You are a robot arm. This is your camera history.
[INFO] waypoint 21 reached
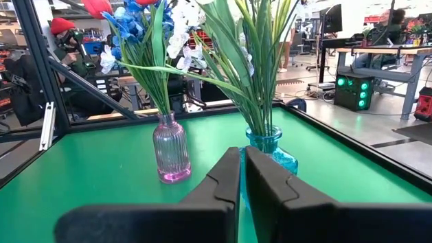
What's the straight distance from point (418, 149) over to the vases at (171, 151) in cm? 267.7 cm
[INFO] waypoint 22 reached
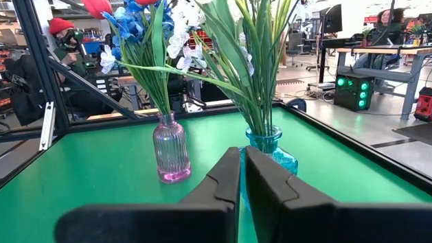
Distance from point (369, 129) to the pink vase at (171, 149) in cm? 300.1 cm
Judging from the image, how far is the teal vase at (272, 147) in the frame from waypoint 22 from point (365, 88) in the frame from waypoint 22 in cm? 371.2 cm
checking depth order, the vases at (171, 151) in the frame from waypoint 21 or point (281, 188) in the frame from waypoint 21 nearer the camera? point (281, 188) in the frame from waypoint 21
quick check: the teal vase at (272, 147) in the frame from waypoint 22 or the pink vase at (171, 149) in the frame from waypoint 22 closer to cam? the teal vase
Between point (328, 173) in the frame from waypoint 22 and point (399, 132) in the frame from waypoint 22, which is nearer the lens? point (328, 173) in the frame from waypoint 22
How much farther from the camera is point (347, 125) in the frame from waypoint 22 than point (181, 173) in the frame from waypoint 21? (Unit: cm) 240.4 cm
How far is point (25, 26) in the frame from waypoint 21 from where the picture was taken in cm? 60.5 cm
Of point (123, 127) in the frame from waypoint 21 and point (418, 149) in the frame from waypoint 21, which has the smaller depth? point (123, 127) in the frame from waypoint 21
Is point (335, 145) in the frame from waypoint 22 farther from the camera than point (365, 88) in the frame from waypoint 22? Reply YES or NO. NO
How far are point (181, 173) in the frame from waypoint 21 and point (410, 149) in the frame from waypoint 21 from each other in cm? 262.3 cm
